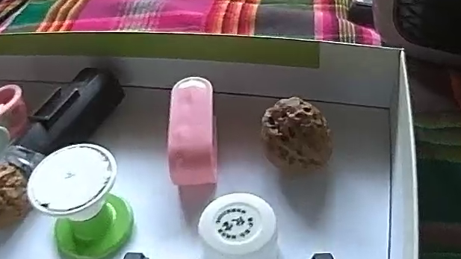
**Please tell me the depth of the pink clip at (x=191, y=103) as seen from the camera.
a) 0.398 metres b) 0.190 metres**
b

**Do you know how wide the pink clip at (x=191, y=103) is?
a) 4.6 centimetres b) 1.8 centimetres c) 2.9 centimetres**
b

